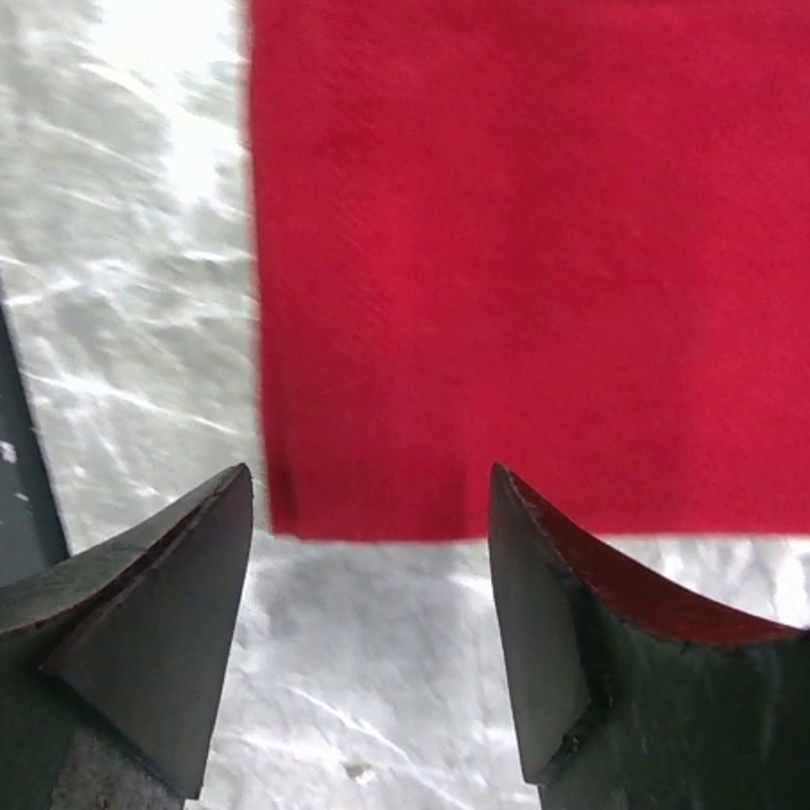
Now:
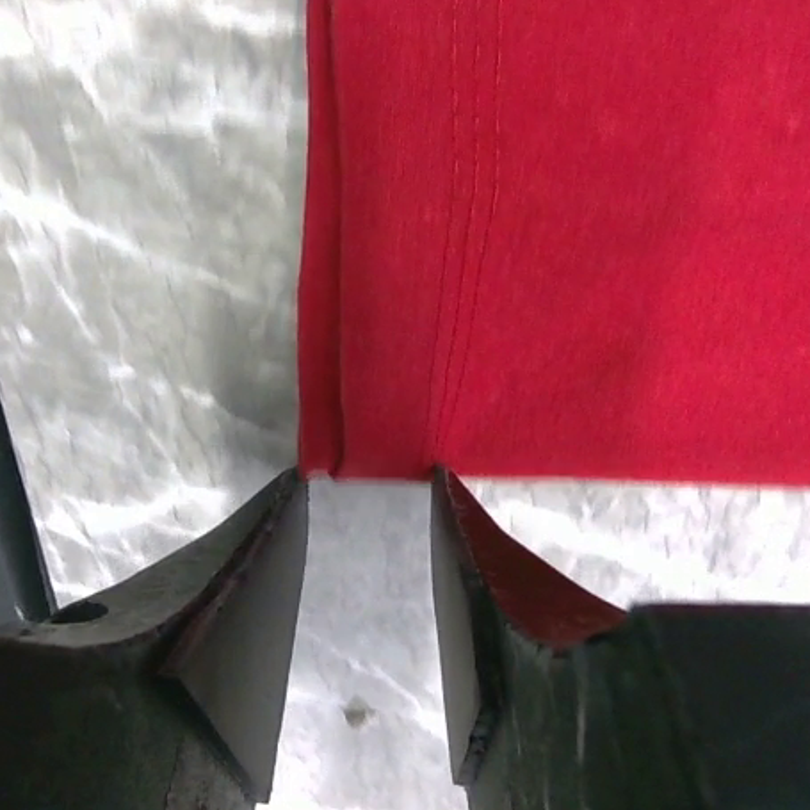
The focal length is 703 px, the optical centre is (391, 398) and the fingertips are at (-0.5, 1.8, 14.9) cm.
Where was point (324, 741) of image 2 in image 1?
[332, 796]
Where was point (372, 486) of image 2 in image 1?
[341, 555]
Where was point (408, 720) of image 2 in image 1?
[401, 773]
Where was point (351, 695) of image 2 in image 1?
[349, 751]
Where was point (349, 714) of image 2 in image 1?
[350, 769]
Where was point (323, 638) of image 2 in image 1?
[317, 698]
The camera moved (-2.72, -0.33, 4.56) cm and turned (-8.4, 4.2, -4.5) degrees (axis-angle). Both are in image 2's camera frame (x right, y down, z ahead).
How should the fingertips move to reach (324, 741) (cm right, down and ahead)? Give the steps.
In image 1: (332, 796)
Lens distortion: small
Corrected for the turn = (332, 796) rotated by (8.4, -4.2, 4.5) degrees = (260, 665)
Shift in y = 665 - 741 = -76 px
Pixels from centre = 665 - 398 = 267 px
Depth = (focal length × move down - pixels from centre × move ahead) / shift = (703 × (-0.33) - 267 × 4.56) / (-76) = (-231.99 - 1217.52) / (-76) = -1449.51 / (-76) = 19.1 cm
Right of the camera = (x - centre x) × depth / focal length = (324 - 391) × 19.1 / 703 = -1.8 cm
Down from the camera = (y - centre y) × depth / focal length = (741 - 398) × 19.1 / 703 = 9.3 cm
From the fingertips = (right, down, depth) - fingertips = (-1.8, 9.3, 19.1) - (-0.5, 1.8, 14.9) = (-1.3, 7.5, 4.2) cm
Would closing now pinch that exact spot? no
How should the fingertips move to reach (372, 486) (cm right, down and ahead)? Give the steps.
In image 1: (341, 555)
Lens distortion: small
Corrected for the turn = (341, 555) rotated by (8.4, -4.2, 4.5) degrees = (282, 444)
Shift in x = 282 - 372 = -90 px
Pixels from centre = 282 - 391 = -109 px
Depth = (focal length × move right - pixels from centre × move ahead) / shift = (703 × (-2.72) - (-109) × 4.56) / (-90) = (-1912.16 - (-497.04)) / (-90) = -1415.12 / (-90) = 15.7 cm
Right of the camera = (x - centre x) × depth / focal length = (372 - 391) × 15.7 / 703 = -0.4 cm
Down from the camera = (y - centre y) × depth / focal length = (486 - 398) × 15.7 / 703 = 2.0 cm
From the fingertips = (right, down, depth) - fingertips = (-0.4, 2.0, 15.7) - (-0.5, 1.8, 14.9) = (0.1, 0.2, 0.8) cm
Would closing now pinch that exact spot? yes
